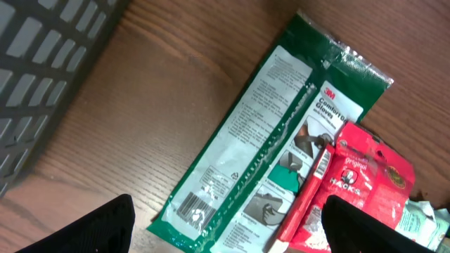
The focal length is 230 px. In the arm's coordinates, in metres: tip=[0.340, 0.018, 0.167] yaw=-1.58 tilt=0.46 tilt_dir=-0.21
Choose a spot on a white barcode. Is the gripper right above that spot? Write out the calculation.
White barcode: at (195, 211)
Going straight down, the gripper lands at: (211, 155)
Offset right in the picture ≈ -0.017 m
Offset up in the picture ≈ -0.064 m
Picture right, in the arm's axes = (cos(yaw), sin(yaw)) = (cos(-1.58), sin(-1.58)) = (-0.009, -1.000)
Picture up, in the arm's axes = (-sin(yaw), cos(yaw)) = (1.000, -0.009)
Move = offset right × picture right + offset up × picture up = -0.017 × (-0.009, -1.000) + (-0.064) × (1.000, -0.009) = (-0.064, 0.018) m
Target = tip + move = (0.340, 0.018) + (-0.064, 0.018) = (0.276, 0.036) m
Distance to move = √((-0.064)² + 0.018²) = 0.066 m
Lined up (within 0.02 m)? 0.066 ≥ 0.02, so no
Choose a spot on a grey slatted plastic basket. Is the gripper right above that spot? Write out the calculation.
Grey slatted plastic basket: at (55, 31)
Going straight down, the gripper lands at: (211, 155)
Offset right in the picture ≈ -0.115 m
Offset up in the picture ≈ 0.100 m
Picture right, in the arm's axes = (cos(yaw), sin(yaw)) = (cos(-1.58), sin(-1.58)) = (-0.009, -1.000)
Picture up, in the arm's axes = (-sin(yaw), cos(yaw)) = (1.000, -0.009)
Move = offset right × picture right + offset up × picture up = -0.115 × (-0.009, -1.000) + 0.100 × (1.000, -0.009) = (0.101, 0.114) m
Target = tip + move = (0.340, 0.018) + (0.101, 0.114) = (0.441, 0.132) m
Distance to move = √(0.101² + 0.114²) = 0.152 m
Lined up (within 0.02 m)? 0.152 ≥ 0.02, so no
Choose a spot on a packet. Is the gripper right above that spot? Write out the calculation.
Packet: at (314, 88)
Going straight down, the gripper lands at: (211, 155)
Offset right in the picture ≈ 0.117 m
Offset up in the picture ≈ 0.078 m
Picture right, in the arm's axes = (cos(yaw), sin(yaw)) = (cos(-1.58), sin(-1.58)) = (-0.009, -1.000)
Picture up, in the arm's axes = (-sin(yaw), cos(yaw)) = (1.000, -0.009)
Move = offset right × picture right + offset up × picture up = 0.117 × (-0.009, -1.000) + 0.078 × (1.000, -0.009) = (0.077, -0.118) m
Target = tip + move = (0.340, 0.018) + (0.077, -0.118) = (0.417, -0.100) m
Distance to move = √(0.077² + (-0.118)²) = 0.141 m
Lined up (within 0.02 m)? 0.141 ≥ 0.02, so no
